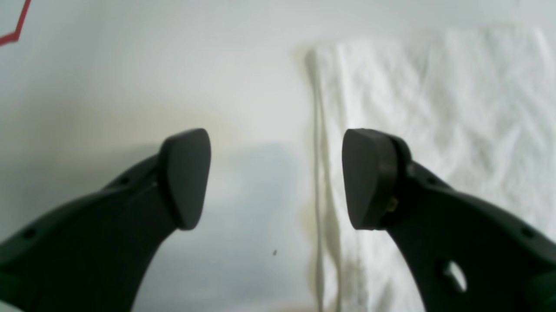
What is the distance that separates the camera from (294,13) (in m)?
0.164

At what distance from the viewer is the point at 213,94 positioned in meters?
0.166

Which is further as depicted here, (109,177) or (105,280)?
(109,177)

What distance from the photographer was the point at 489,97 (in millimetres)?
143

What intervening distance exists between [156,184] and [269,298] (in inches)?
4.32

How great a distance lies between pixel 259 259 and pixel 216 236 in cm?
3.1

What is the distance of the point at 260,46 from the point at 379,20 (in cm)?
8.1

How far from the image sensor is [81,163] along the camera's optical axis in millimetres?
172

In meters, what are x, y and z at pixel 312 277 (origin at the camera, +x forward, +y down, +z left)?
(0.143, 0.073, -0.018)

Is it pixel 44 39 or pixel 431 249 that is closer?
pixel 431 249

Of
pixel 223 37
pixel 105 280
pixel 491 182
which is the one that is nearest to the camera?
pixel 105 280

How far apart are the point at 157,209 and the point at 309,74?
124 mm

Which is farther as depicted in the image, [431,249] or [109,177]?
[109,177]

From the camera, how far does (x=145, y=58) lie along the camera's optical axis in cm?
17.6

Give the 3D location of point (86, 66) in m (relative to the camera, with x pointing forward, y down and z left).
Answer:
(0.181, -0.072, 0.152)

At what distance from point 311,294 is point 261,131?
10.6 cm

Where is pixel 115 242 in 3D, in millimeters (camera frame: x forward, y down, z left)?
(62, 22, 44)

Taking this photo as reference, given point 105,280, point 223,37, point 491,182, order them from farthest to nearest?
1. point 223,37
2. point 491,182
3. point 105,280

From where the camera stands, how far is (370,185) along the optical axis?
7.7 centimetres

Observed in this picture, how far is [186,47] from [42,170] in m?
0.143

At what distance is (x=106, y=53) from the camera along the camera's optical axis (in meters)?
0.180

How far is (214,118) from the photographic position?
16.3 cm

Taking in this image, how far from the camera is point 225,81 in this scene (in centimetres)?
16.6
